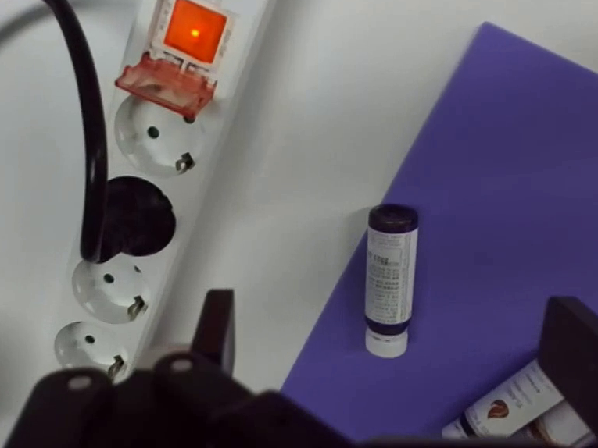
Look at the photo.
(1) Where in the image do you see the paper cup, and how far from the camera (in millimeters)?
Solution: There isn't a paper cup in this view.
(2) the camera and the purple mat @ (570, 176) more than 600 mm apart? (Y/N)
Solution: N.
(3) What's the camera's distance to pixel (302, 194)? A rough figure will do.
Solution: 295 mm.
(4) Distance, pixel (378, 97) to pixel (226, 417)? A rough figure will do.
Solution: 210 mm.
